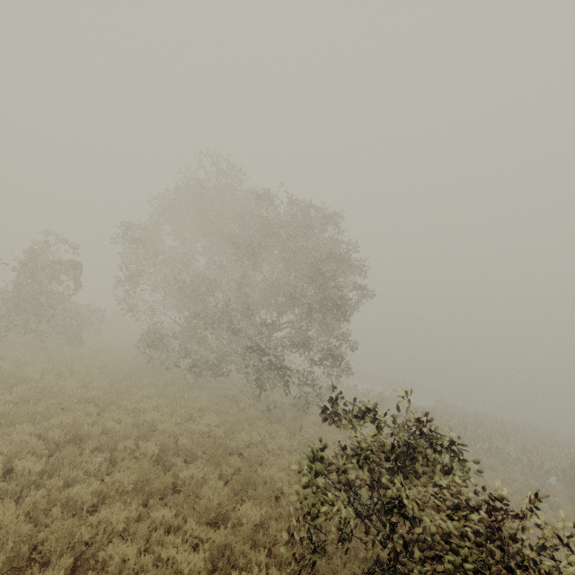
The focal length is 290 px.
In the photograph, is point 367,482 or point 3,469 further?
point 3,469

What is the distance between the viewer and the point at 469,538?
12.8ft

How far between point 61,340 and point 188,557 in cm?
1880

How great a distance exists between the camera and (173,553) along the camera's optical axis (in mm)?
4832

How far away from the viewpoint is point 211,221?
20.0 m

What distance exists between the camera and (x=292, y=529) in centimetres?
660

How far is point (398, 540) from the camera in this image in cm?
444

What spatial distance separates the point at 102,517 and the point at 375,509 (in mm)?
4979

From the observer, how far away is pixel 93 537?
5.00 meters

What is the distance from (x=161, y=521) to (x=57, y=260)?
1663 cm

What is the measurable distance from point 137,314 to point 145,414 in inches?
460

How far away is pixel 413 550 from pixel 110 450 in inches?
303

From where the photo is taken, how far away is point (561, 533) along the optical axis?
394 centimetres

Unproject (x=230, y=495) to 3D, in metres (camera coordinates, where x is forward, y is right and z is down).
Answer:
(6.99, -1.39, 5.06)

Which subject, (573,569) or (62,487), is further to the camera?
(62,487)

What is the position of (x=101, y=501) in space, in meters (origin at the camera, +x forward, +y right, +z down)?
(6.07, -3.91, 4.52)

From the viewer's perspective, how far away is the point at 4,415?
8133mm

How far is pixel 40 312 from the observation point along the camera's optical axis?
16.5m

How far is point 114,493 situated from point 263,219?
12842 millimetres

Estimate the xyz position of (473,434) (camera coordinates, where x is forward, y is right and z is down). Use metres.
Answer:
(20.67, 13.34, 10.56)

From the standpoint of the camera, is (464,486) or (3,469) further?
(3,469)

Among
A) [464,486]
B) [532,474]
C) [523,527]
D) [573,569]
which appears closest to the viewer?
[573,569]

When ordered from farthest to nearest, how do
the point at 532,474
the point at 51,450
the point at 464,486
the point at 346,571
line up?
1. the point at 532,474
2. the point at 51,450
3. the point at 346,571
4. the point at 464,486
